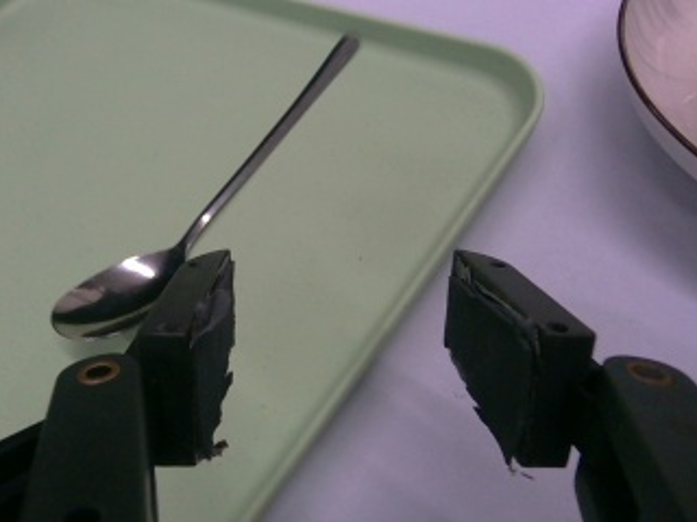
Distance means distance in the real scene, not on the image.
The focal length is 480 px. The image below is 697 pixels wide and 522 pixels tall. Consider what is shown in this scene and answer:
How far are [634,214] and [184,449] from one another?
0.165 m

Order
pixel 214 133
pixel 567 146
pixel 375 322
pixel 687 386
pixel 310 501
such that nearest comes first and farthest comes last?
pixel 687 386 < pixel 310 501 < pixel 375 322 < pixel 567 146 < pixel 214 133

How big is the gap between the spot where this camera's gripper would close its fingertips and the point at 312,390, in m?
0.054

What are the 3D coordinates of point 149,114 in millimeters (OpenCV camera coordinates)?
(-102, -75, 233)

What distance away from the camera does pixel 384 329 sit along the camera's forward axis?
0.152 metres

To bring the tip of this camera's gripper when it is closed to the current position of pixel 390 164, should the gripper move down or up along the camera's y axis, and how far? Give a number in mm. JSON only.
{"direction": "up", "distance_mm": 45}

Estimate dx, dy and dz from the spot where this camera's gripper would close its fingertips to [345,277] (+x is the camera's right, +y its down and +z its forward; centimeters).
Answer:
(0.1, -0.1, 5.8)

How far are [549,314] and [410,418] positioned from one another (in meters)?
0.081

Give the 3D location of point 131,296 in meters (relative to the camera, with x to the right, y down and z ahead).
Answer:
(-0.081, 0.013, 0.170)

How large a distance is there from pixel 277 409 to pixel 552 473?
0.080 m

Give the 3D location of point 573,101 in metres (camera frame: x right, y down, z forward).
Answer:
(0.089, -0.064, 0.198)

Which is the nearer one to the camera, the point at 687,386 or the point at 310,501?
the point at 687,386

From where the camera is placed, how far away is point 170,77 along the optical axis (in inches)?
9.68

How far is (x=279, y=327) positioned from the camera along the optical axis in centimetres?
16.5

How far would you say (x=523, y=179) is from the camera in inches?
7.22

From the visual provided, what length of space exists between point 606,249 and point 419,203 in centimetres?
6.4

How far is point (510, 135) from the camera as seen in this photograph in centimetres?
18.9

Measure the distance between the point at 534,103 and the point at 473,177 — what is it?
0.118ft

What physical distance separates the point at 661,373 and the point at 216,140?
0.632 feet

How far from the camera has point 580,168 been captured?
0.182 metres

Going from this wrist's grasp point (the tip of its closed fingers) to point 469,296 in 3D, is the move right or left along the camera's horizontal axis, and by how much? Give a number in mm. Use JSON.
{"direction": "right", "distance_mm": 25}

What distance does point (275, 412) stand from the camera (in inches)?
5.92

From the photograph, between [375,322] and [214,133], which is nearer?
[375,322]

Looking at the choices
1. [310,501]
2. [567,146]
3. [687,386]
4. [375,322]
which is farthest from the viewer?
[567,146]

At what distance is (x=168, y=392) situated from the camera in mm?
68

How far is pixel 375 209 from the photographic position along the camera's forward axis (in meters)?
0.183
